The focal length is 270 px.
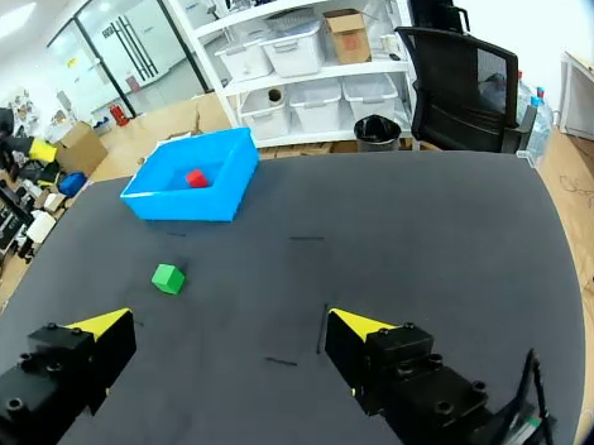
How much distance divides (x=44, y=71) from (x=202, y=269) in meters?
5.117

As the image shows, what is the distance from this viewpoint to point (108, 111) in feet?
10.978

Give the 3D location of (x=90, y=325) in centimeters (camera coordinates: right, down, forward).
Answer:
(-7.0, 3.7, 6.7)

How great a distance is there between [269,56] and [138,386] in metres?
1.401

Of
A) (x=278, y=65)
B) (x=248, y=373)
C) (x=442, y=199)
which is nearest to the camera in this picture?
(x=248, y=373)

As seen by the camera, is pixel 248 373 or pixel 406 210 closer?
pixel 248 373

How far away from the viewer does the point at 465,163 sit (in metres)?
0.366

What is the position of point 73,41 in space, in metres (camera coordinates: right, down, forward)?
(-3.221, -2.895, 2.285)

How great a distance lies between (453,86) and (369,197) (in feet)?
2.395

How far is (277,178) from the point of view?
449 millimetres

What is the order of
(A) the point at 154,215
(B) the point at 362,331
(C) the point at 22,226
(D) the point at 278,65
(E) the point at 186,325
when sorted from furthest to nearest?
(C) the point at 22,226 > (D) the point at 278,65 > (A) the point at 154,215 > (E) the point at 186,325 > (B) the point at 362,331

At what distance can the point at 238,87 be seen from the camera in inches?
53.99

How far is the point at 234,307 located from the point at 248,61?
1397 millimetres

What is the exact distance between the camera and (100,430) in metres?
0.198

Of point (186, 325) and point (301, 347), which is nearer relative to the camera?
point (301, 347)

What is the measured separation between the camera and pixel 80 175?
8.003ft

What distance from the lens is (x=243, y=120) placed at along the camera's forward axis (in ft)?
5.239

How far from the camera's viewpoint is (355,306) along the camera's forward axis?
276 mm

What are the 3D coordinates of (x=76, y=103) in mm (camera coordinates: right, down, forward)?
(-3595, -2090, 3027)

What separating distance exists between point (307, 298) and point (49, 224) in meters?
2.826

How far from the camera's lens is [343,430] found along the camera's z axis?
19.1 centimetres

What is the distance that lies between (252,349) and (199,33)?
1.525m

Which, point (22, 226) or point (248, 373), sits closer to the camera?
point (248, 373)
